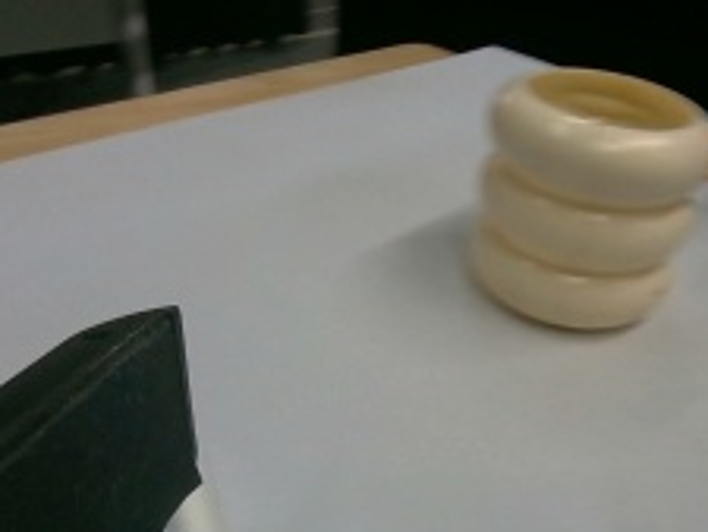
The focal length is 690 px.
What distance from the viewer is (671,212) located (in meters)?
0.28

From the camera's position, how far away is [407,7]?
1.50 meters

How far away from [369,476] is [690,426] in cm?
13.6

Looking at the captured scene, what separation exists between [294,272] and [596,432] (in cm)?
16.7

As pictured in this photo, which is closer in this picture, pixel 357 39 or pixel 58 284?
pixel 58 284

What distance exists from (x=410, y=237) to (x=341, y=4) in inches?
56.43

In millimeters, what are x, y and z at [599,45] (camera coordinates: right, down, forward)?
(412, -370, 1118)

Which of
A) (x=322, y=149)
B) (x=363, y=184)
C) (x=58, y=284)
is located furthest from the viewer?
(x=322, y=149)

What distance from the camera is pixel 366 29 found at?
164.3 centimetres

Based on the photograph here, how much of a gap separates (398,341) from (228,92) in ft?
1.22

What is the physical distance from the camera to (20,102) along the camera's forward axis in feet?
6.15

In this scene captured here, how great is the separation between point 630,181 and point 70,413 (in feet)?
0.80

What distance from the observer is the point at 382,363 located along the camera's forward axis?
0.29 m

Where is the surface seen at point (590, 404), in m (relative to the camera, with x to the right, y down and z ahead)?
(0.099, 0.058, 0.274)

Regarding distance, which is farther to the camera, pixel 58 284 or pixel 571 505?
pixel 58 284

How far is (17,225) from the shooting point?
0.38 m

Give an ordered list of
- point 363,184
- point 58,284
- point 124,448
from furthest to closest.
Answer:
point 363,184 → point 58,284 → point 124,448

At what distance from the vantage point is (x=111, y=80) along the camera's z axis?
1.94m

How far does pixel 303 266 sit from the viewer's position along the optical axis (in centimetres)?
35.5

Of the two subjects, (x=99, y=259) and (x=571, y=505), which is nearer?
(x=571, y=505)

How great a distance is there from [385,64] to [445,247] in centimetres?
37.8

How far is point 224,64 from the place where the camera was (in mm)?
2590

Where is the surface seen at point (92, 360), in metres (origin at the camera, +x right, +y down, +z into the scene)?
(-0.027, 0.010, 0.076)
